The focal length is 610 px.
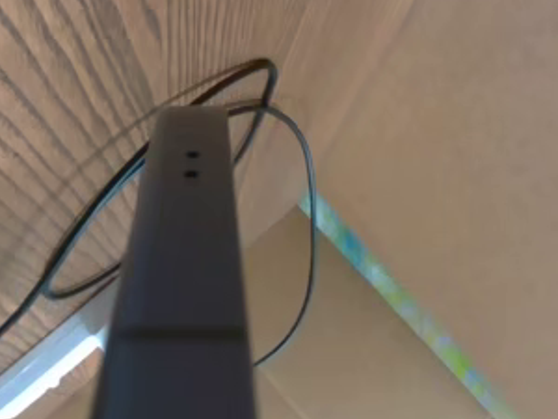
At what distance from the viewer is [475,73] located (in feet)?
1.676

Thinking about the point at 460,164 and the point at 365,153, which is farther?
the point at 365,153

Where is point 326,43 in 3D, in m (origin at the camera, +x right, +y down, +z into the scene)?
(0.029, -0.107, 0.412)

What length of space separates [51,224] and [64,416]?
2.045ft

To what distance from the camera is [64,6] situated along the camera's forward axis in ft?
0.592

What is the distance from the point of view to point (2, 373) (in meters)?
0.444

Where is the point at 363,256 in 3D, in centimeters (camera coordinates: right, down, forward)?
(12.2, 7.1, 92.3)

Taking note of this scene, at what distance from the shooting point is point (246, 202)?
0.634 metres

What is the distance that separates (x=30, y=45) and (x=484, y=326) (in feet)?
2.139

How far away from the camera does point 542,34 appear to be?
0.446 meters

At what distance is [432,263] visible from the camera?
0.724 meters

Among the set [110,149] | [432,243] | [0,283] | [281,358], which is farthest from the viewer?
[281,358]

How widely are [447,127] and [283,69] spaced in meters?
0.236

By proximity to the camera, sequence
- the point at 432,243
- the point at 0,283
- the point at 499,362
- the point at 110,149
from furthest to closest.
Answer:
1. the point at 499,362
2. the point at 432,243
3. the point at 0,283
4. the point at 110,149

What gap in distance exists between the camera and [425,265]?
74.2cm

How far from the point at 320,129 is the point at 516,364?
36.1cm

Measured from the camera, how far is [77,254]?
1.191 feet

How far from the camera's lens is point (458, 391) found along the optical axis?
35.74 inches

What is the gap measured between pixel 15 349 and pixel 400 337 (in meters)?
0.632

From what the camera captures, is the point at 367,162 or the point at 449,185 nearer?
the point at 449,185

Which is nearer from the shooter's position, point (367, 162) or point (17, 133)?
point (17, 133)

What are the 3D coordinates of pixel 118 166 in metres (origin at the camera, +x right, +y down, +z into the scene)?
(-0.084, -0.022, 0.308)

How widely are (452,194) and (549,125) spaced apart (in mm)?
142
